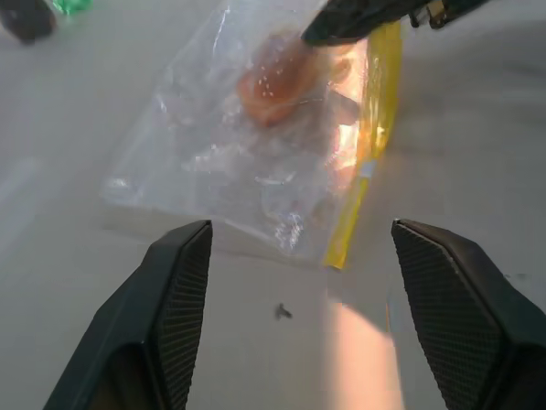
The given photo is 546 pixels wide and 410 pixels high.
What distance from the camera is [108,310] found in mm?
64

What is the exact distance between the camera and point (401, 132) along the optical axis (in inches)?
8.63

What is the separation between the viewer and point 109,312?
6.4cm

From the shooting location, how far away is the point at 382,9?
0.658ft

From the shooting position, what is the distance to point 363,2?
7.92 inches

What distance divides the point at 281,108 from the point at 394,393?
180 mm

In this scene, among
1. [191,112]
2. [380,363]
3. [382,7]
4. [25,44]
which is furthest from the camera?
[25,44]

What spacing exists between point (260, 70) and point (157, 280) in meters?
0.214

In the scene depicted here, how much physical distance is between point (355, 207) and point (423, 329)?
0.368 ft

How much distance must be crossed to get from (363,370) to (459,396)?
0.264ft

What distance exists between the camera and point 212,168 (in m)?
0.230

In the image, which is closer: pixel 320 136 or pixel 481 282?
pixel 481 282

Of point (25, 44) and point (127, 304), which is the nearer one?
point (127, 304)

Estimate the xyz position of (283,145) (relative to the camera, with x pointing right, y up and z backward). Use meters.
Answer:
(0.007, 0.038, -0.231)

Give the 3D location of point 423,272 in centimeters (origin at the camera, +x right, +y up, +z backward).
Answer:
(3.5, -1.6, -8.5)

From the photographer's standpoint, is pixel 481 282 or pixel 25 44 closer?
pixel 481 282

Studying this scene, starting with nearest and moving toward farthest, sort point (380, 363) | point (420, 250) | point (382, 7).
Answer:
1. point (420, 250)
2. point (380, 363)
3. point (382, 7)

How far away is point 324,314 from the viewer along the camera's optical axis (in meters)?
0.161

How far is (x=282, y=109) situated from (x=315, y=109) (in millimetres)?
23

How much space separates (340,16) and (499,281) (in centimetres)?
19.2

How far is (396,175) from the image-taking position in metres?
0.202

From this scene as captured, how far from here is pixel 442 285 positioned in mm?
76

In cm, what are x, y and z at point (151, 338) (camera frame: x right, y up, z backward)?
(-2.0, -2.2, -6.0)
